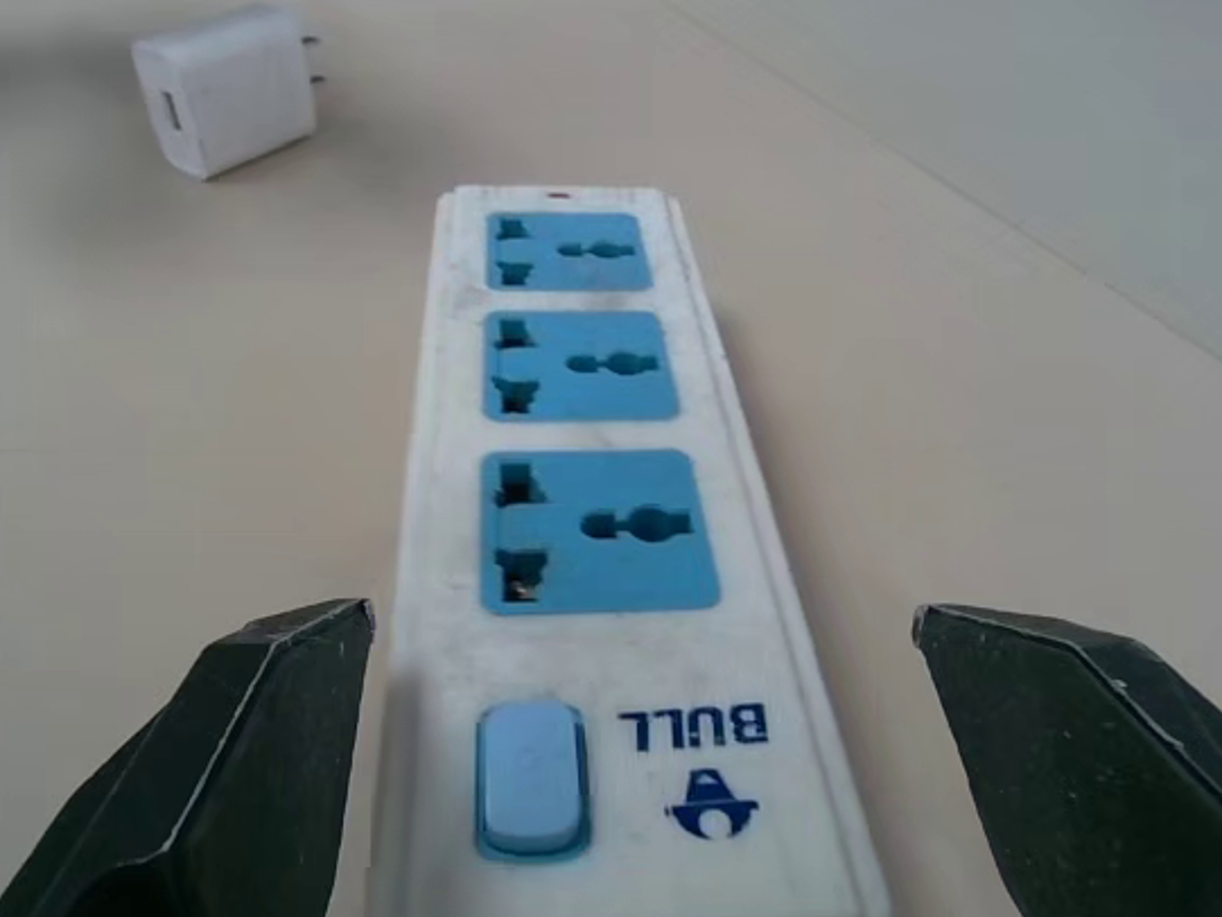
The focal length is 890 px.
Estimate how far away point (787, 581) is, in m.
0.122
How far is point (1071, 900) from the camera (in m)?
0.074
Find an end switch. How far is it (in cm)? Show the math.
Location: (531, 780)
Endpoints: (533, 701), (533, 859)
Apparent span = 859 - 701 = 158 px
Actual span: about 1.7 cm
Depth = focal length * actual span / apparent span = 890 * 1.7 / 158 = 9.6 cm
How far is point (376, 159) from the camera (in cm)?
27.6
